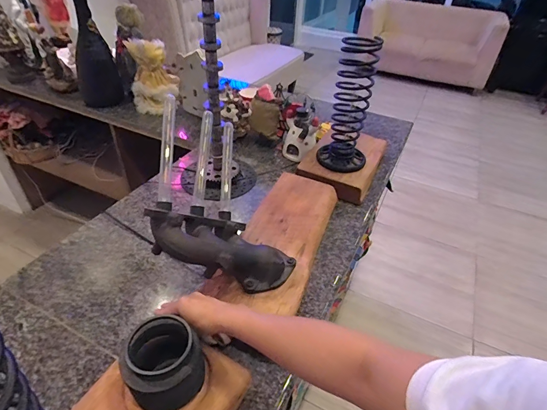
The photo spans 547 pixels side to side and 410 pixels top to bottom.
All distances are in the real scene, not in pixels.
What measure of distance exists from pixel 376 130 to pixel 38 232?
2.08 metres

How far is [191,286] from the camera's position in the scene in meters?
0.72

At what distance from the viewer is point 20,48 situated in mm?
1477

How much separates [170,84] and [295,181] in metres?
0.77

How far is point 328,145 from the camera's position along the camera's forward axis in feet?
3.35

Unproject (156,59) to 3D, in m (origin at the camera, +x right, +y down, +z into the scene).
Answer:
(-0.427, -0.529, 1.271)

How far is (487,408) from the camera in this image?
0.23 m

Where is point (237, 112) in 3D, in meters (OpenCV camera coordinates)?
(-0.121, -0.312, 1.171)

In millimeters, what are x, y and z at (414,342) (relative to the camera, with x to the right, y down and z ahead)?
(675, 660, 1670)

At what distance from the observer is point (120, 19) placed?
52.47 inches

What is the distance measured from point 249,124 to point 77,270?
29.47 inches

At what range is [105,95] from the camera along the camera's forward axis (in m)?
1.44

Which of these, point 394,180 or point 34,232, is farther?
point 394,180

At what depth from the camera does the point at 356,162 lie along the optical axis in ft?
3.37

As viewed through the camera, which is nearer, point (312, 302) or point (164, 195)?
point (164, 195)

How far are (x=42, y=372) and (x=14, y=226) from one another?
2.05 m

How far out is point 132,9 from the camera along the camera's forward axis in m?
1.33

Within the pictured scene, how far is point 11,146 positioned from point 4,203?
725mm

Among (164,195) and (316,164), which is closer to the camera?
(164,195)

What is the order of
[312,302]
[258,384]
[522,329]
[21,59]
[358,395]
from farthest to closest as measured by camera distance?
1. [522,329]
2. [21,59]
3. [312,302]
4. [258,384]
5. [358,395]

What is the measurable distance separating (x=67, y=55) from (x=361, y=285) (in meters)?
1.81

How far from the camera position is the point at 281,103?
1119mm

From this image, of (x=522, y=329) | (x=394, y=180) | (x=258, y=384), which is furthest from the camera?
(x=394, y=180)
